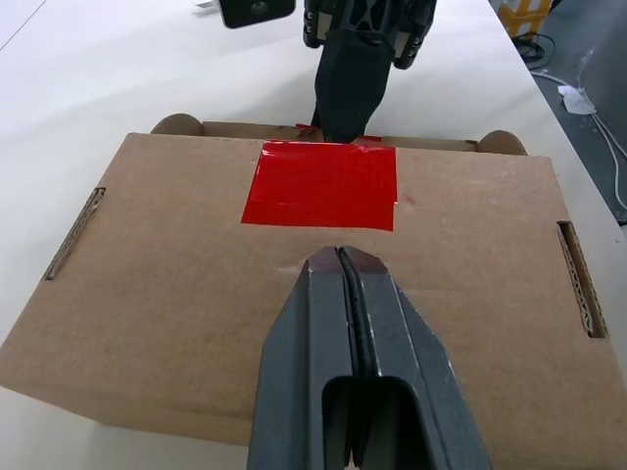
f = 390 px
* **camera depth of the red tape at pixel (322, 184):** 12.0 centimetres.
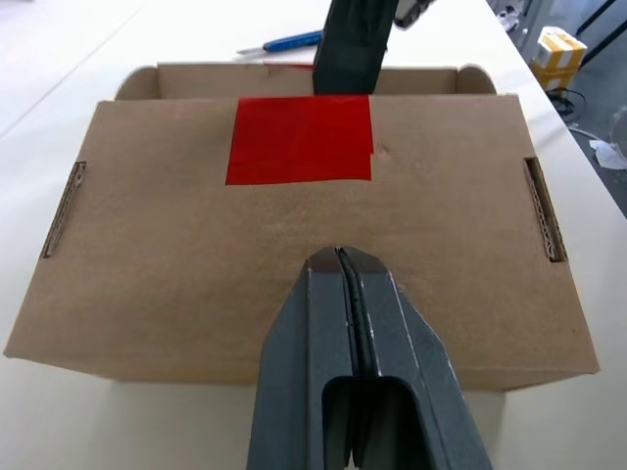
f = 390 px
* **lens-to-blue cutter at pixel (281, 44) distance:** 33.7 centimetres.
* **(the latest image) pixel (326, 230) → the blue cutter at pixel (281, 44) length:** 28.2 centimetres.
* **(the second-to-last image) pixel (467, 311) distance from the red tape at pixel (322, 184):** 5.5 centimetres.
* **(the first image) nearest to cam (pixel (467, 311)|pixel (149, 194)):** Pixel (467, 311).
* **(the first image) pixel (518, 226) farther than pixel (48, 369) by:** 2.1 centimetres.
